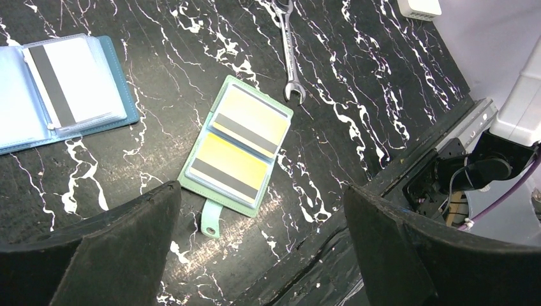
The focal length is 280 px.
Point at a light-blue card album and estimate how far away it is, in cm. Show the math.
Pixel: (64, 88)
Endpoints: (47, 40), (69, 138)
Span in pixels = sqrt((69 - 47)^2 + (138 - 40)^2) = 100 px
Physical span ≈ 10.1 cm
Distance = focal length * physical span / span in pixels = 280 * 10.1 / 100 = 28.3 cm
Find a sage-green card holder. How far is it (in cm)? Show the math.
Pixel: (237, 146)
Endpoints: (194, 143), (269, 179)
Span in pixels = sqrt((269 - 194)^2 + (179 - 143)^2) = 83 px
Physical span ≈ 10.3 cm
Distance = focal length * physical span / span in pixels = 280 * 10.3 / 83 = 34.7 cm
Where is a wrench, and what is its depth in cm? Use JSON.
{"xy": [290, 51], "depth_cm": 41.7}
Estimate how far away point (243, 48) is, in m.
0.387
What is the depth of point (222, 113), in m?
0.333
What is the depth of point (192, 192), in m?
0.317
